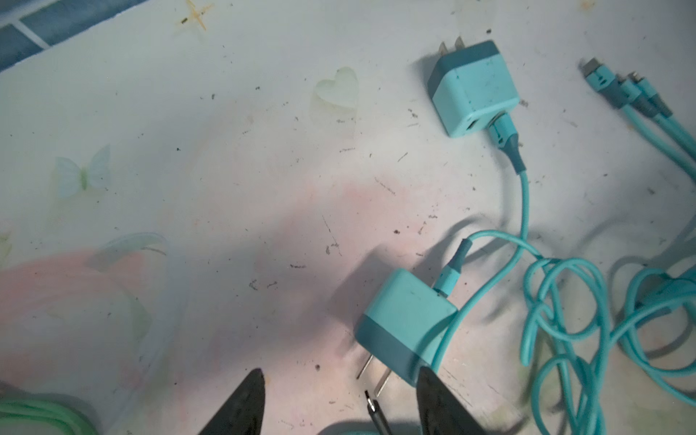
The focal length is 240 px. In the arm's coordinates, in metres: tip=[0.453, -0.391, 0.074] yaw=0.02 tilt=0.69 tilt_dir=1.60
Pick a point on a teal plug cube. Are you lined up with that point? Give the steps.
Teal plug cube: pixel (472, 91)
Spot straight below the gripper: (336, 348)
Offset right in the picture: about 0.088 m
Offset up in the picture: about 0.147 m
Picture right, in the arm's axes = (cos(yaw), sin(yaw)) = (cos(0.02), sin(0.02)) = (1.000, 0.020)
Picture up, in the arm's axes = (-sin(yaw), cos(yaw)) = (-0.020, 1.000)
Move = offset right * picture right + offset up * picture up = 0.088 * (1.000, 0.020) + 0.147 * (-0.020, 1.000) = (0.085, 0.149) m
Goal = tip + move = (0.453, -0.391) + (0.085, 0.149) = (0.538, -0.242) m
Length of the move = sqrt(0.085^2 + 0.149^2) = 0.172 m
Lined up (within 0.02 m)? 0.172 >= 0.02, so no
